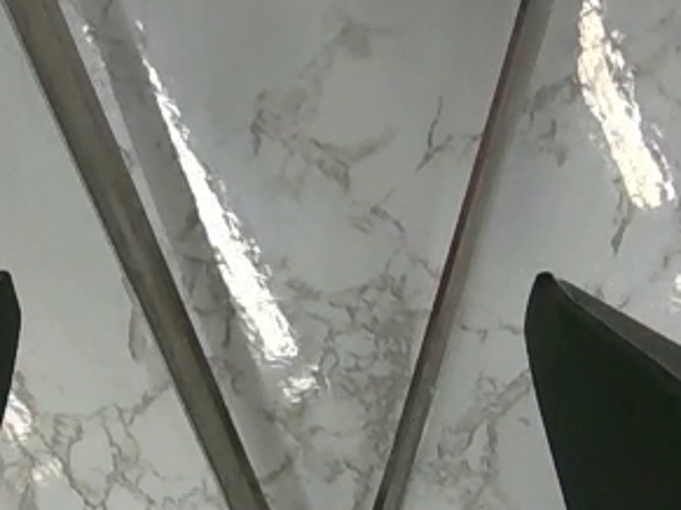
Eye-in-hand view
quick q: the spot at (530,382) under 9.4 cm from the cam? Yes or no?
no
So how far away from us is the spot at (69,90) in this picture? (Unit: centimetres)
20.4
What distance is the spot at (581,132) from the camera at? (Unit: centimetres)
19.8
